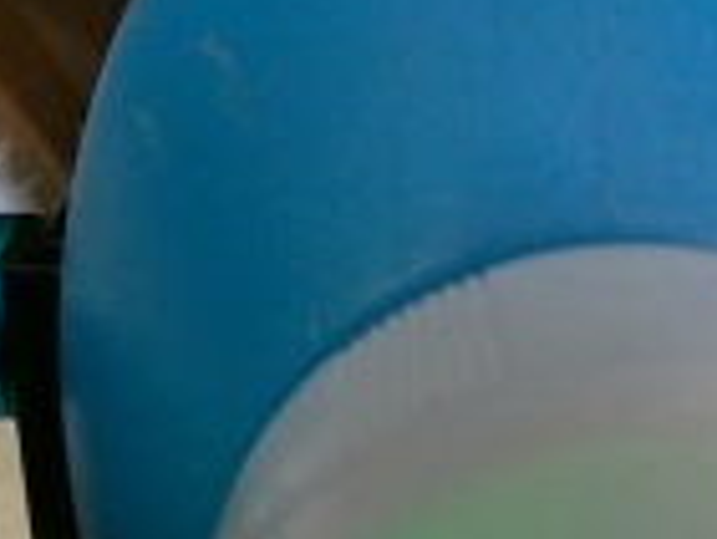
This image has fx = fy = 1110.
(1) How far back from the blue bottle at [531, 114] is the surface at [53, 327] along the optical axis in centimetres? Roughly is fine.
Solution: 2 cm behind.
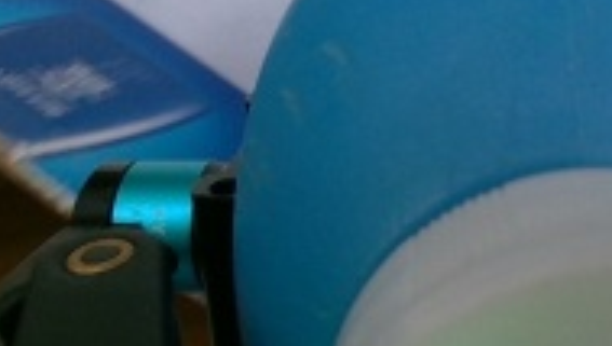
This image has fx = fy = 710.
(2) How far back from the surface at [516, 46] is the surface at [79, 4] along the optical axis in centimetres? Roughly is fine.
Solution: 23 cm behind.
